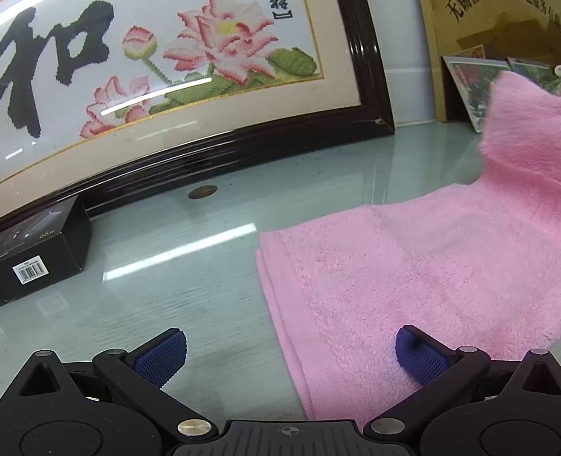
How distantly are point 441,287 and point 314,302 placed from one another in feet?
0.237

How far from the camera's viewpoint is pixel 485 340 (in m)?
0.124

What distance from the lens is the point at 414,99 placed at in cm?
50.1

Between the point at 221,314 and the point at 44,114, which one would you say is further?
the point at 44,114

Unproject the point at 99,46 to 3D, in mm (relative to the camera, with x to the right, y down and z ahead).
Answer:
(-225, -230, 316)

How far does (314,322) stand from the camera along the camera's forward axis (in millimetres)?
174

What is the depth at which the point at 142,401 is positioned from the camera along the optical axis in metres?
0.065

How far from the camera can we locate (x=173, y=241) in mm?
284

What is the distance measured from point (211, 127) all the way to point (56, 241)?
0.223 m

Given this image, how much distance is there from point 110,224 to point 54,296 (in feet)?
0.388

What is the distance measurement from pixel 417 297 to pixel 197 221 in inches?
8.59

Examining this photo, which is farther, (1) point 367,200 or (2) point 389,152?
(2) point 389,152

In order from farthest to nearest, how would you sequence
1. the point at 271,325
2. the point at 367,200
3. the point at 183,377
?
the point at 367,200, the point at 271,325, the point at 183,377

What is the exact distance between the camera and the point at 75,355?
18.0cm

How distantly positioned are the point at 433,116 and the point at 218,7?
1.305 ft

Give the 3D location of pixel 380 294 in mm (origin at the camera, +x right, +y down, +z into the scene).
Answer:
(54, 35, 167)

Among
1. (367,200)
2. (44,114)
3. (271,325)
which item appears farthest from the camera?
(44,114)

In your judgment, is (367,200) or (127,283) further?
(367,200)

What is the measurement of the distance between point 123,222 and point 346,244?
25.5cm

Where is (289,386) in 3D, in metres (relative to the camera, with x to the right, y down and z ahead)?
(0.004, 0.078, 0.147)

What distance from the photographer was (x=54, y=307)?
227 millimetres

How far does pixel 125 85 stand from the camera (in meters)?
0.341

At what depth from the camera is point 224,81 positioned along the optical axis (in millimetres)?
370
